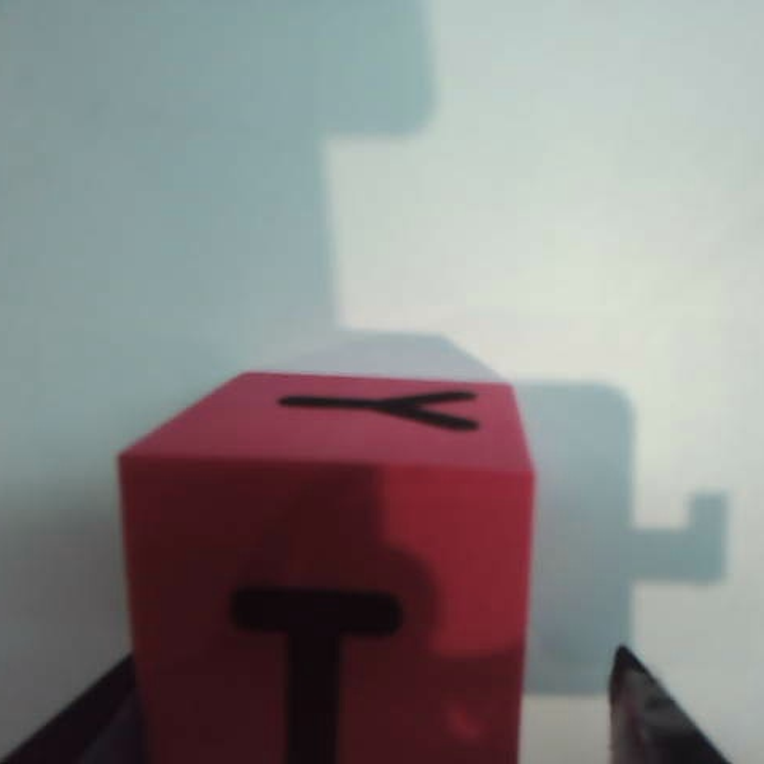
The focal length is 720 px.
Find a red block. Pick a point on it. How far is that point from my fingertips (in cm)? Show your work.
Where the fingertips would meet: pixel (383, 673), depth ≈ 9.5 cm
Red block: pixel (325, 529), depth ≈ 8.3 cm
Ahead = object depth − fingertip depth = 8.3 − 9.5 = -1.2 cm
Right of the fingertips ≈ -0.6 cm
Down from the fingertips ≈ -2.1 cm
Distance = √(ahead² + right² + down²) = √((-1.2)² + (-0.6)² + (-2.1)²) = 2.5 cm
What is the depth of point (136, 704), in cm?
8.6
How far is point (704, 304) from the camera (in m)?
0.130
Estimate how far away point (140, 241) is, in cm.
13.0
